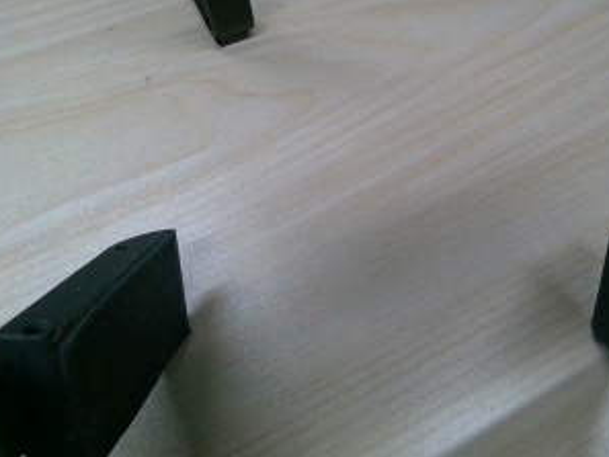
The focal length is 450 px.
<question>Find the distance between the surface at (363, 279) and the camera. (in centimeters)</question>
<answer>10.4 cm.</answer>
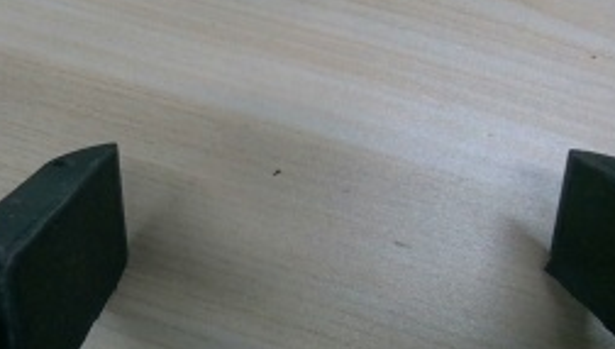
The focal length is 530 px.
<question>Find the distance between the surface at (203, 303) and the camera. (in centimeters)</question>
<answer>9.9 cm.</answer>
